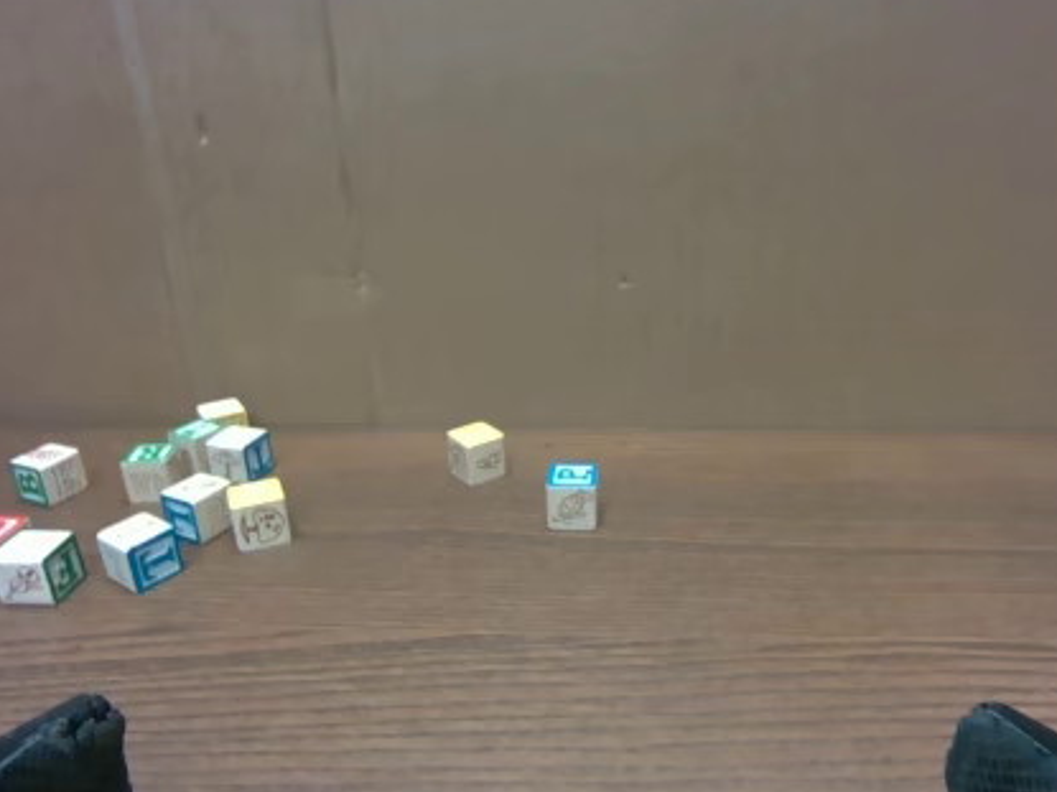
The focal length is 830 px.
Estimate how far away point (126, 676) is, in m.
0.386
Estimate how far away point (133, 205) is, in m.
0.599
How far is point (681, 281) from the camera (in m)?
0.588
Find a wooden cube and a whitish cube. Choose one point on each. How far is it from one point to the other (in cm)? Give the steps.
Wooden cube: pixel (36, 566), depth ≈ 43.5 cm
Whitish cube: pixel (194, 497), depth ≈ 48.7 cm
Offset in the image plane ≈ 7.0 cm
Depth offset = 48.7 − 43.5 = 5.2 cm
Distance = √(offset in the image plane² + depth offset²) = √(7.0² + 5.2²) = 8.7 cm
